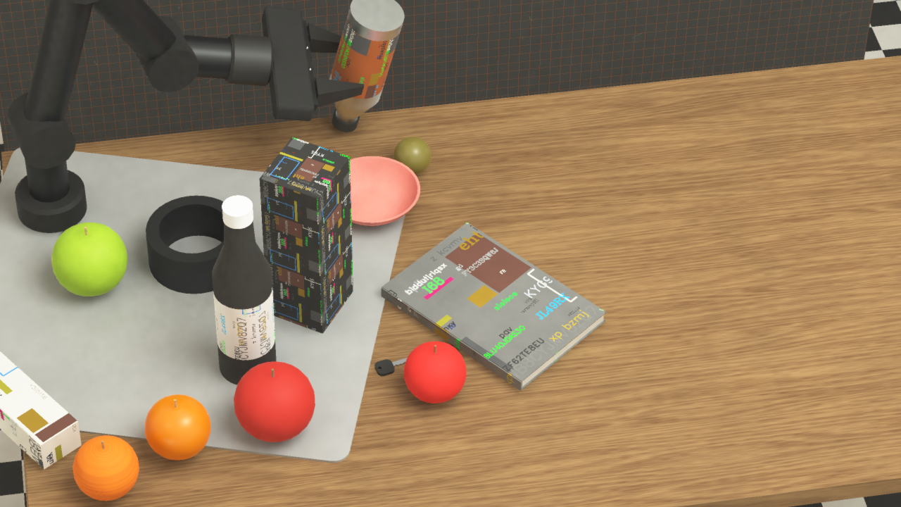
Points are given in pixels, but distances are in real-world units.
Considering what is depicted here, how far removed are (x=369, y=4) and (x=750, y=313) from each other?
538 millimetres

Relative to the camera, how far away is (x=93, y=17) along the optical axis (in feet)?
10.36

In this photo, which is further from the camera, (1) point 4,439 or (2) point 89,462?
(1) point 4,439

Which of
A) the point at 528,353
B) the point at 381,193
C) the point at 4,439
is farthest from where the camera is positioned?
the point at 4,439

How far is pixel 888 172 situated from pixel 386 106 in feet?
2.39

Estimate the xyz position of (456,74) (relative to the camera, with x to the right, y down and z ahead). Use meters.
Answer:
(0.008, -0.232, 3.325)

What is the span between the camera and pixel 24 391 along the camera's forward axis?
8.560ft

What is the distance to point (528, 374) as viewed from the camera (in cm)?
266.6

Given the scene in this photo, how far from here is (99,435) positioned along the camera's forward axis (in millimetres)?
2622

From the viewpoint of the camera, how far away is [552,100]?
3.00m

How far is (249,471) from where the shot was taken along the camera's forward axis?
2.59 metres

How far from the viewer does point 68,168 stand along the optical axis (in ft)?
9.52

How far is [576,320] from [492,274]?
0.364ft

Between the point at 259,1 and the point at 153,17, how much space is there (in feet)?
1.45

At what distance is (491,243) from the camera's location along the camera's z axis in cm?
280.3

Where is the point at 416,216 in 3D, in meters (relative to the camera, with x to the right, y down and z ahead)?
(-0.038, -0.041, 2.856)
